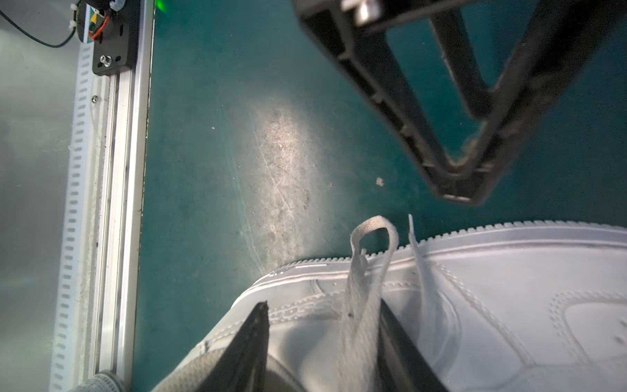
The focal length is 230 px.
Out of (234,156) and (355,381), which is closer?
(355,381)

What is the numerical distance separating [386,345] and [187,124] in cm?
26.2

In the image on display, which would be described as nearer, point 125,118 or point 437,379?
point 437,379

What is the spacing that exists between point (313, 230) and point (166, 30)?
0.930 ft

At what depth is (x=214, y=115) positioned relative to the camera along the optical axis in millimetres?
237

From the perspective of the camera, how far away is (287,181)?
0.20 metres

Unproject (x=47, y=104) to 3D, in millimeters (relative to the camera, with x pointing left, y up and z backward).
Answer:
(403, 130, -351)

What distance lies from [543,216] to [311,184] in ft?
0.50

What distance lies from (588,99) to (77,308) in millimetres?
517

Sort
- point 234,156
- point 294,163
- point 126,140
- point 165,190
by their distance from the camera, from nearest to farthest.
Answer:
1. point 294,163
2. point 234,156
3. point 165,190
4. point 126,140

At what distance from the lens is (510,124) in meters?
0.06

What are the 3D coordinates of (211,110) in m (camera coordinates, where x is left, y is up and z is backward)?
(0.106, 0.084, -0.239)

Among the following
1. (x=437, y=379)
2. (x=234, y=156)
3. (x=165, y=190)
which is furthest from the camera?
(x=165, y=190)

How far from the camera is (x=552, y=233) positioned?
12.7 cm

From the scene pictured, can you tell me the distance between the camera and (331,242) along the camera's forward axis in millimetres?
187

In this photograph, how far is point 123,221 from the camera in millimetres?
279

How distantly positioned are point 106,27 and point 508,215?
1.519 ft

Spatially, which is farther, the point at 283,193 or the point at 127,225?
the point at 127,225

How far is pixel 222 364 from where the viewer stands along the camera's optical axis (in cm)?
6.8

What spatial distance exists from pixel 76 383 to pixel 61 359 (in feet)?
0.14

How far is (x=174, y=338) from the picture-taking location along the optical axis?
0.803 feet

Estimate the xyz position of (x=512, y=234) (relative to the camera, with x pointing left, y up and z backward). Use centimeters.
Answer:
(-11.5, -2.0, -13.5)

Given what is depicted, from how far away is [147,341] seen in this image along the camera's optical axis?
10.19 inches
